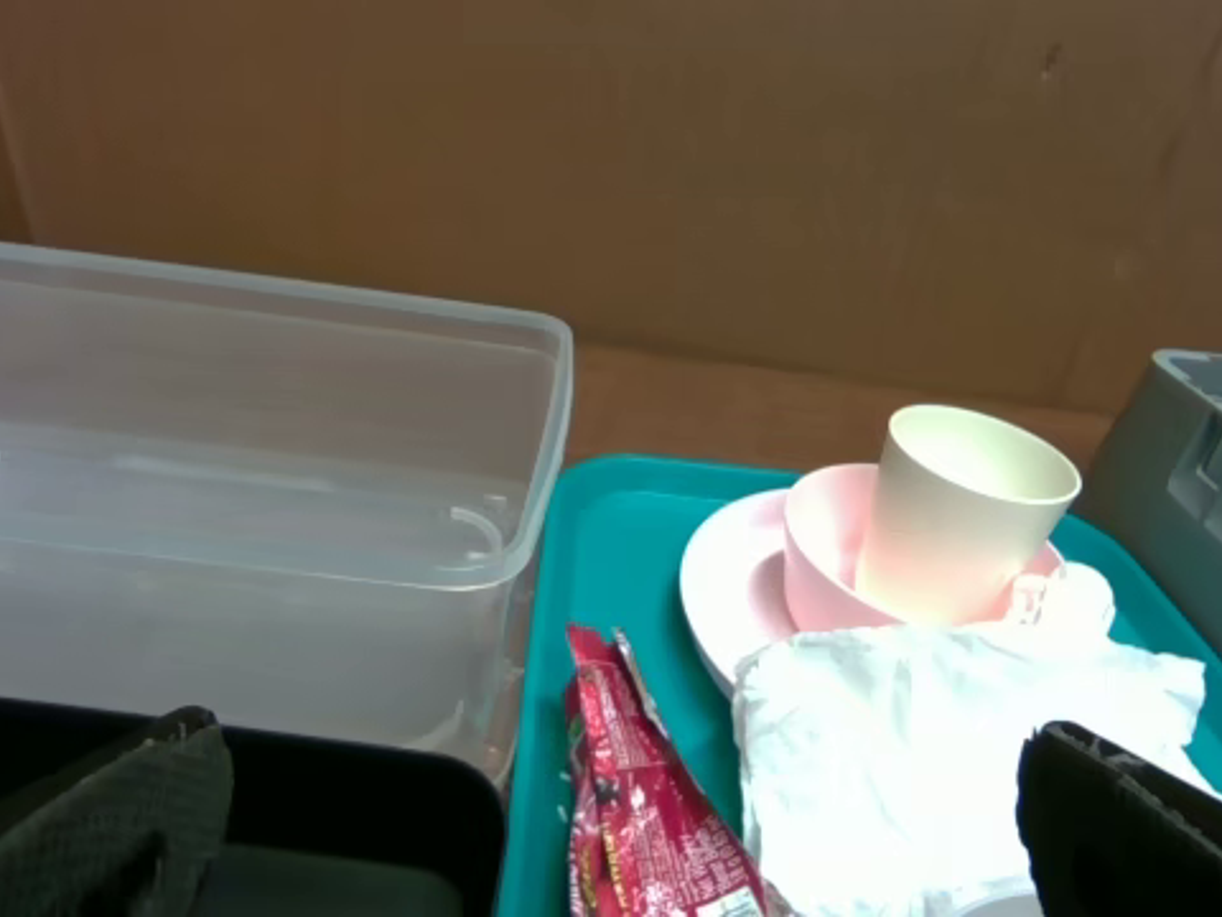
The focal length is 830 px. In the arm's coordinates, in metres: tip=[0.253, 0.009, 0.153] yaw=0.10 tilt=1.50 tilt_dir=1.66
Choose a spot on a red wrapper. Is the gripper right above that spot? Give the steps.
Red wrapper: at (658, 854)
Going straight down, the gripper lands: below the image
Offset right in the image ≈ 0.032 m
Offset up in the image ≈ 0.090 m
Image right, in the arm's axes = (cos(yaw), sin(yaw)) = (cos(0.10), sin(0.10)) = (0.995, 0.100)
Image up, in the arm's axes = (-sin(yaw), cos(yaw)) = (-0.100, 0.995)
Move = offset right × image right + offset up × image up = 0.032 × (0.995, 0.100) + 0.090 × (-0.100, 0.995) = (0.023, 0.093) m
Goal = tip + move = (0.253, 0.009) + (0.023, 0.093) = (0.276, 0.102) m
Length of the move = √(0.023² + 0.093²) = 0.096 m
Lined up (within 0.02 m)? 0.096 ≥ 0.02, so no
